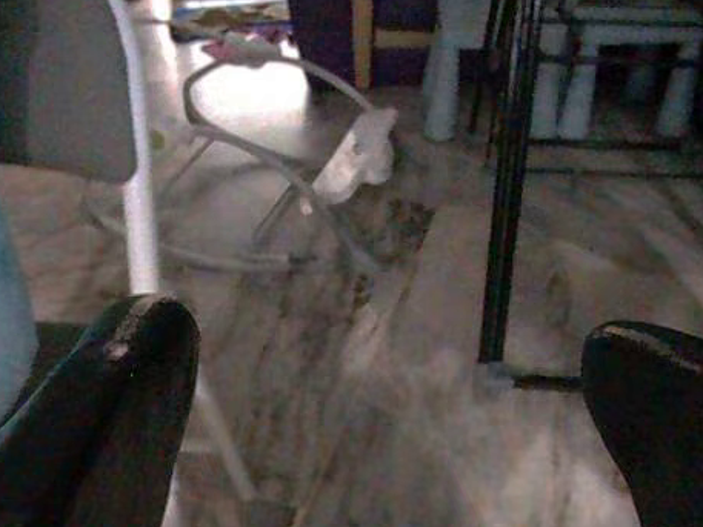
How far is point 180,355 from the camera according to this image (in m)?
0.089

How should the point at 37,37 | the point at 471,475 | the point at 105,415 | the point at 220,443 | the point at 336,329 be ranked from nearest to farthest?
1. the point at 105,415
2. the point at 37,37
3. the point at 220,443
4. the point at 471,475
5. the point at 336,329

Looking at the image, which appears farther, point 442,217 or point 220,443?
point 442,217

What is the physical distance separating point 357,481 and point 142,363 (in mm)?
814

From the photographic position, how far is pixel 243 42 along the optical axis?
129.1 centimetres

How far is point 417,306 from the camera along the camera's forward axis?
1.100 meters

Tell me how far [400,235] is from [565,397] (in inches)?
18.30

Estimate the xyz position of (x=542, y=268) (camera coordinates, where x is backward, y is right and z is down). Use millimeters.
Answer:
(-1179, 359, 9)

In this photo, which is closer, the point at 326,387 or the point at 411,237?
the point at 326,387

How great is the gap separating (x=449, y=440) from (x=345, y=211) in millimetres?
586

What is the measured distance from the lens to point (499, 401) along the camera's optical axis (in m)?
0.935

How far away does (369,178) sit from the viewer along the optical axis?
113.6cm

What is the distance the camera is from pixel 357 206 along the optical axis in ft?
4.378

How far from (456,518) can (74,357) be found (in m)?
0.804

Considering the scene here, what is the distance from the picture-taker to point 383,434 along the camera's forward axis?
0.895m

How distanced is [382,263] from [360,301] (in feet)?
0.375

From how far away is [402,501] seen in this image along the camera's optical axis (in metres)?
0.814

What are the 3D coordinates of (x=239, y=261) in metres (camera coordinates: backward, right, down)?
(-1.174, -0.208, -0.002)

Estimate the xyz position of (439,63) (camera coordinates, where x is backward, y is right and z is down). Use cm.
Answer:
(-147.6, 20.3, -46.1)

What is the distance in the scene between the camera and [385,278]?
3.792ft

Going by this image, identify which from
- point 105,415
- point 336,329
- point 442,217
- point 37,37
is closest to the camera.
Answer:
point 105,415

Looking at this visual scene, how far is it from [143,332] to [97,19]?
1.153 feet

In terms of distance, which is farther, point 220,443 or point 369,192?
point 369,192
